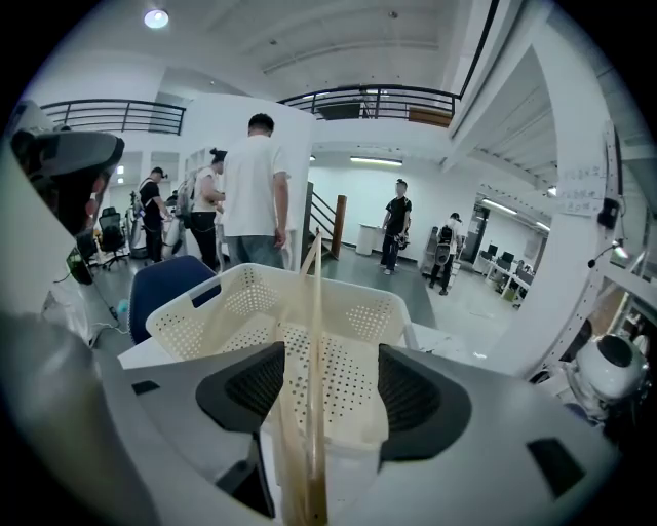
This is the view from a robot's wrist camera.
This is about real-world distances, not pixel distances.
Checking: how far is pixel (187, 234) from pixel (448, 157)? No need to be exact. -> 480 centimetres
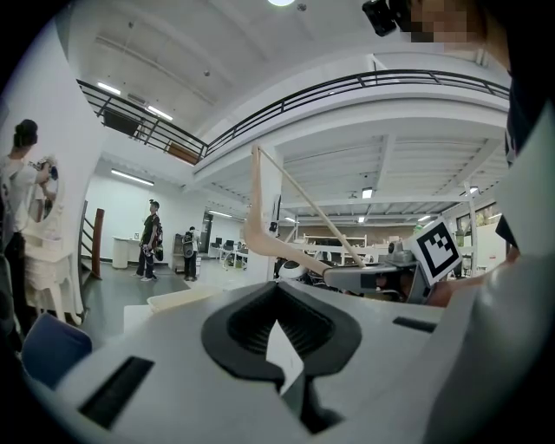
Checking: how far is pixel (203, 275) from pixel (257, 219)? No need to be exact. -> 475 centimetres
